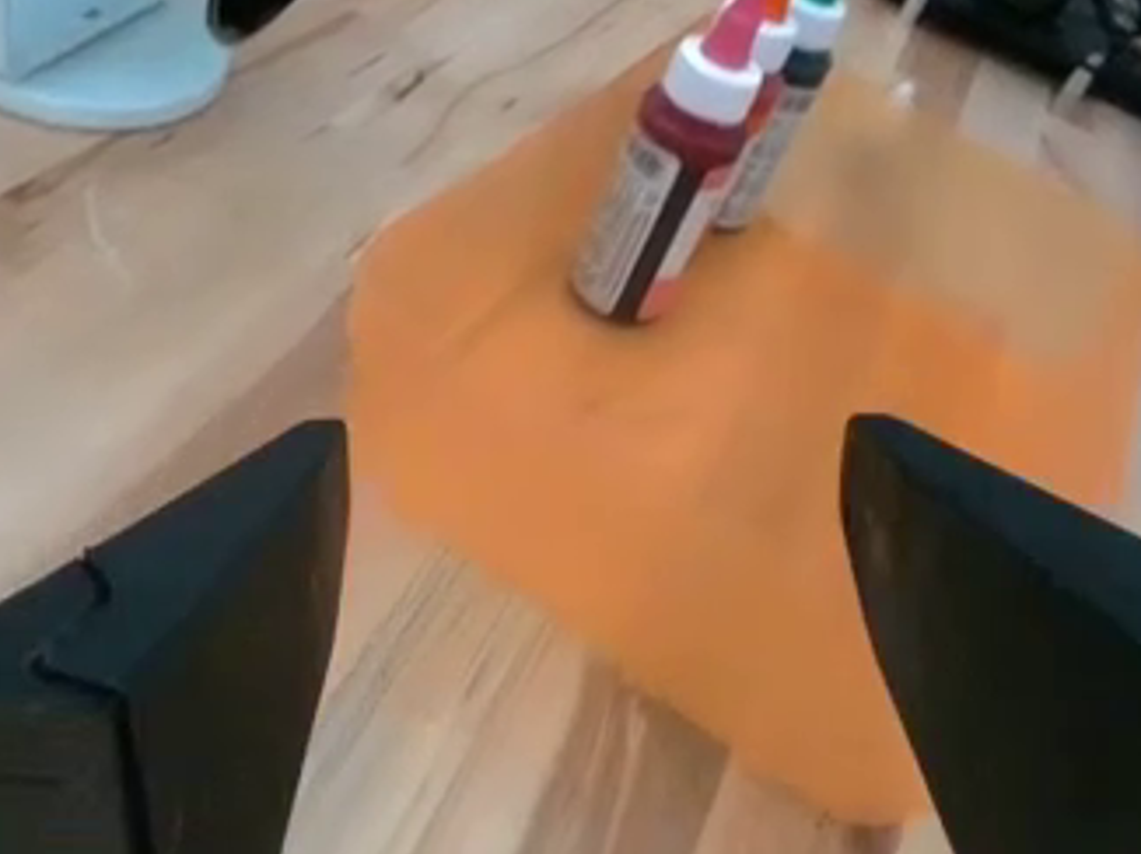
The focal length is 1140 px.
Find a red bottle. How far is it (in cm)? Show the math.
Pixel: (677, 162)
Opposite edges: (636, 132), (730, 170)
Span in pixels = sqrt((730 - 636)^2 + (170 - 132)^2) = 101 px
Actual span: about 3.3 cm
Depth = focal length * actual span / span in pixels = 1140 * 3.3 / 101 = 37.2 cm
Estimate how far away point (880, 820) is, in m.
0.28
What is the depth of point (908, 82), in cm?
64.2
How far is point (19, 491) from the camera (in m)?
0.29
